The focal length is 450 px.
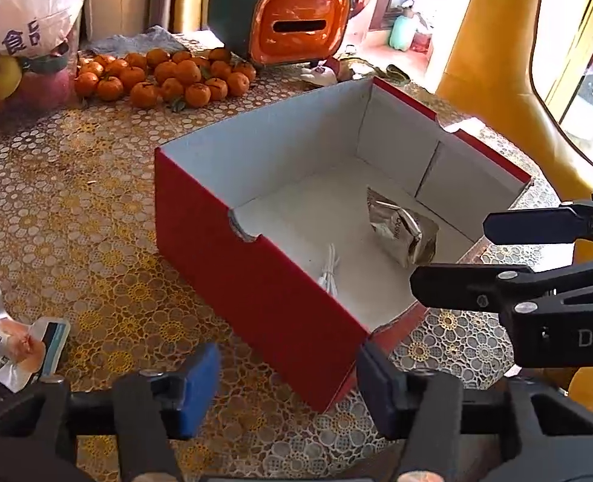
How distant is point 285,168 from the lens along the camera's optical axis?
463 millimetres

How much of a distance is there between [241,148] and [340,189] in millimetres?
144

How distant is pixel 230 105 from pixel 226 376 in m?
0.39

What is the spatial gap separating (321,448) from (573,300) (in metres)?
0.23

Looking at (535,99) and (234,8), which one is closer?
(234,8)

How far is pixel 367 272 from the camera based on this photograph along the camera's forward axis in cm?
41.4

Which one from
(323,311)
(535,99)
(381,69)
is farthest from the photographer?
(535,99)

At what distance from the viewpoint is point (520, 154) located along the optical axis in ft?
2.16

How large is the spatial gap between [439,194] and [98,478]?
16.66 inches

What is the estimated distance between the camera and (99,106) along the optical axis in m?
0.53

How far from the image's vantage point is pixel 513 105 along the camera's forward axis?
2.582ft

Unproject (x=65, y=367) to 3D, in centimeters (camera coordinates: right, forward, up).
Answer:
(-17.0, 29.4, -9.4)

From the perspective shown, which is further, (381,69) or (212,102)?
(381,69)

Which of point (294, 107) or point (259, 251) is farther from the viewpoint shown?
point (294, 107)

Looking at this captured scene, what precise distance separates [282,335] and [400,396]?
8.14 inches

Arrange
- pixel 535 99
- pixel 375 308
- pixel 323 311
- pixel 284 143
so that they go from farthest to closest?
1. pixel 535 99
2. pixel 284 143
3. pixel 375 308
4. pixel 323 311

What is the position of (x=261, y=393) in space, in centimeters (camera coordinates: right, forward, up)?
(-2.5, 31.6, -11.1)

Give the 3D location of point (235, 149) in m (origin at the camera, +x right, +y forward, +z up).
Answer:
(-0.053, 0.386, 0.079)

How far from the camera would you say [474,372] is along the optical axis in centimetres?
36.0

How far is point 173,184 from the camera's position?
317 millimetres

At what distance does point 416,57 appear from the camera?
95.84 inches

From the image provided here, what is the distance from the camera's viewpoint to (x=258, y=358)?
335 mm

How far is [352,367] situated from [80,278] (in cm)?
23.9
